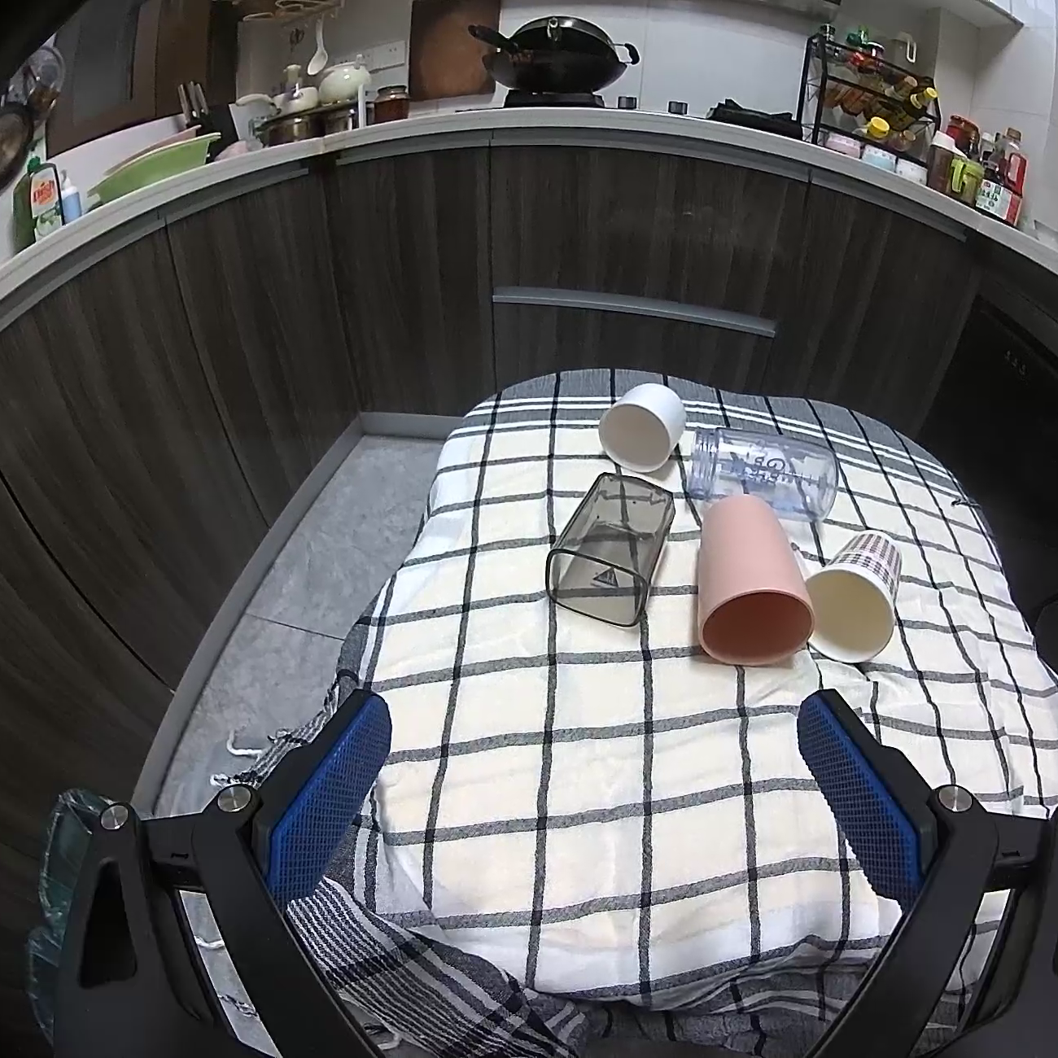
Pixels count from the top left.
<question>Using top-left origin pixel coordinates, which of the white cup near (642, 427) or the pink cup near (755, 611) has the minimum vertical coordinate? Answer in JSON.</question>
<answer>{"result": "the white cup"}</answer>
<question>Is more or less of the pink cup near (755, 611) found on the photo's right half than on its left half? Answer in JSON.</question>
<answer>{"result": "more"}</answer>
